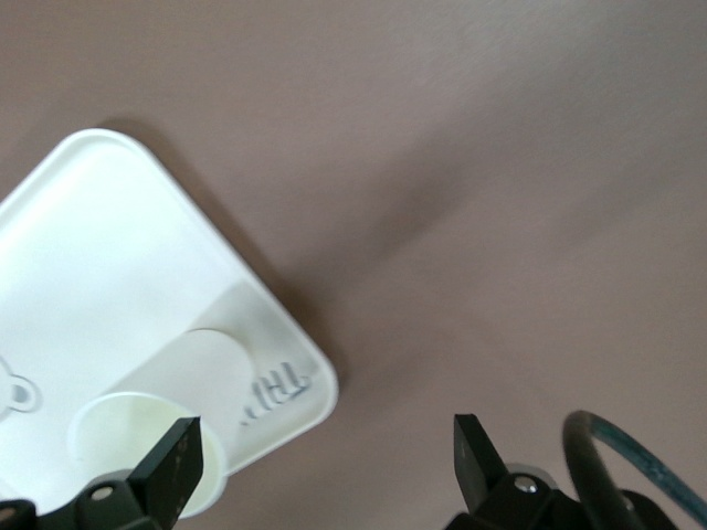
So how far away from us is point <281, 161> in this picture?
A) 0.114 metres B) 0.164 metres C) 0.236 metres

C) 0.236 metres

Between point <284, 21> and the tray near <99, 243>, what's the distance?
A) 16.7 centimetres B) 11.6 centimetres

A) 16.7 centimetres

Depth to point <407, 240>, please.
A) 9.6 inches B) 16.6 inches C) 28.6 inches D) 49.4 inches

A) 9.6 inches

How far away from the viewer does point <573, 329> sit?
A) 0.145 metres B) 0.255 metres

B) 0.255 metres

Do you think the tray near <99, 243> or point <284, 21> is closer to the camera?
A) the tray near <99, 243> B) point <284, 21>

B) point <284, 21>

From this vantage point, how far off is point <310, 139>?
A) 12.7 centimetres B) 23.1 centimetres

B) 23.1 centimetres

